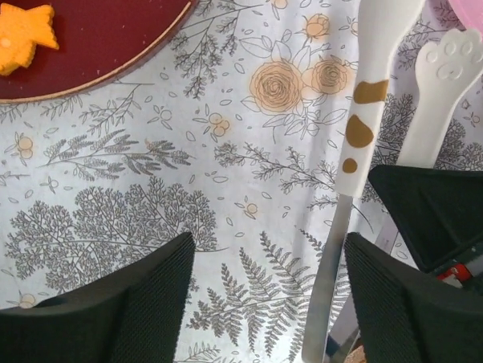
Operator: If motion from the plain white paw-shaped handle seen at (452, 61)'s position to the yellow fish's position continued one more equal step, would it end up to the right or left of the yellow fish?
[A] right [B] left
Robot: B
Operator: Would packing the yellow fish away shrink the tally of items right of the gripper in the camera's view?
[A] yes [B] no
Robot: B
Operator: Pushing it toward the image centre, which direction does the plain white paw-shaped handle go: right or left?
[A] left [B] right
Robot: A
